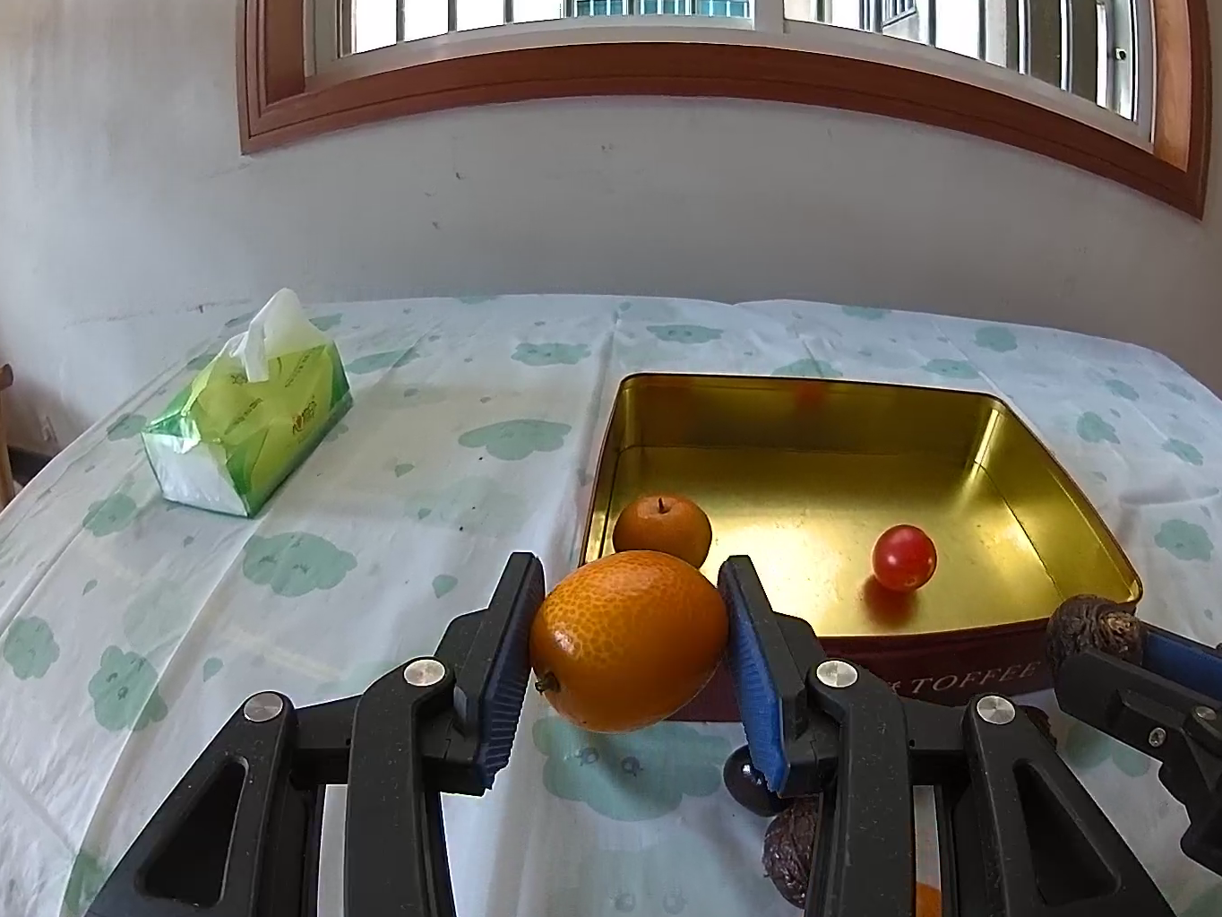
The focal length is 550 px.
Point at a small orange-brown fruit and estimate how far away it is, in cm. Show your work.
Pixel: (660, 531)
Endpoints: (618, 517), (711, 537)
Span in pixels = sqrt((711 - 618)**2 + (537 - 517)**2) = 95 px
Real span ~ 4.1 cm
Depth = focal length * real span / span in pixels = 550 * 4.1 / 95 = 23.7 cm
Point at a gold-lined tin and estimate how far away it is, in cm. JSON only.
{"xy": [1063, 508], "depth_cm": 21.3}
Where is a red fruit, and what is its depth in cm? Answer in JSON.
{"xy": [905, 557], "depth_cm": 21.4}
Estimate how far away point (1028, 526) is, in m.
0.246
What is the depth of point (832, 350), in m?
0.456
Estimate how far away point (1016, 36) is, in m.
0.590
